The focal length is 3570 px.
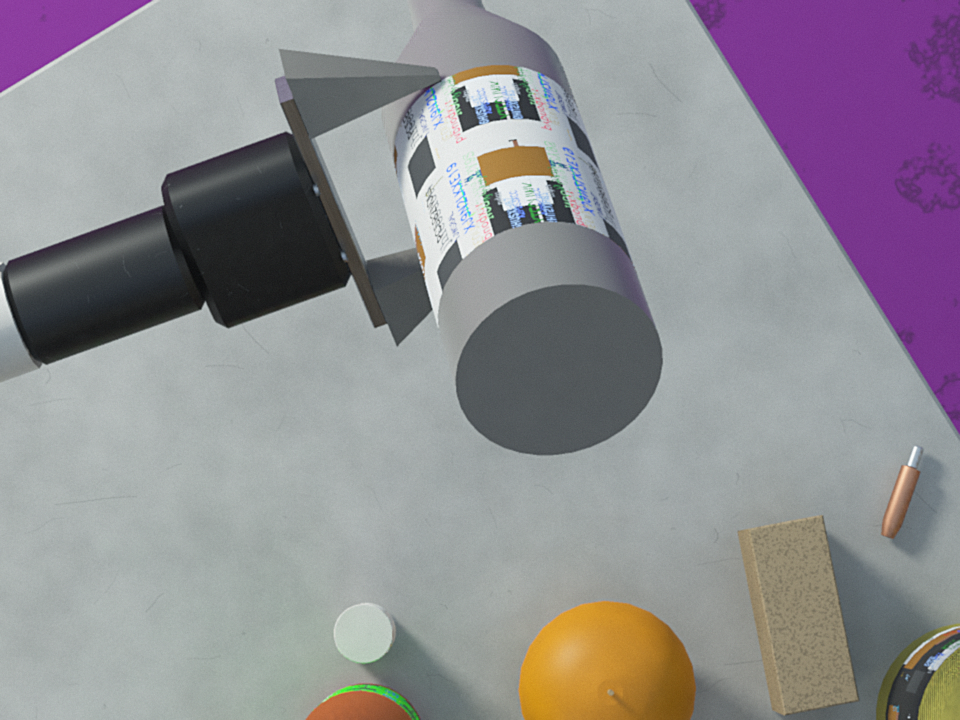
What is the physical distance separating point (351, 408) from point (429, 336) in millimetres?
50

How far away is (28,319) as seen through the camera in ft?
4.567

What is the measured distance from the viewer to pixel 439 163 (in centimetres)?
134.7

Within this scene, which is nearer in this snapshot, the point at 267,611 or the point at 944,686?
the point at 944,686

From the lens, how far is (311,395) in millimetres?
1683

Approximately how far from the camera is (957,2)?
2.306m

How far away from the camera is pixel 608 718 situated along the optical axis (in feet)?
5.253

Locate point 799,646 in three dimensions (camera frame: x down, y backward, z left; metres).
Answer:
(0.129, -1.610, -0.144)

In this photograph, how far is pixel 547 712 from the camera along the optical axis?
1.610 m

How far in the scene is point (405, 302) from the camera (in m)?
1.430

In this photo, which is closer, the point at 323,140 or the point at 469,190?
the point at 469,190

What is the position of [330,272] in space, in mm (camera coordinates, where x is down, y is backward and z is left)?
(-34, -1406, 59)

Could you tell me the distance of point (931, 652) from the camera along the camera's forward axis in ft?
5.187

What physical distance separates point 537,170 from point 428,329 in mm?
370

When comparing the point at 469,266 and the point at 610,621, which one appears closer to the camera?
the point at 469,266

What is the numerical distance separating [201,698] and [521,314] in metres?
0.467

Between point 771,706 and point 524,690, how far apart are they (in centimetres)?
12.7

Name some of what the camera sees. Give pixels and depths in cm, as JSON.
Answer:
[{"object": "plug", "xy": [902, 494], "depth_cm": 167.2}, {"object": "box", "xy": [798, 615], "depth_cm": 161.0}]
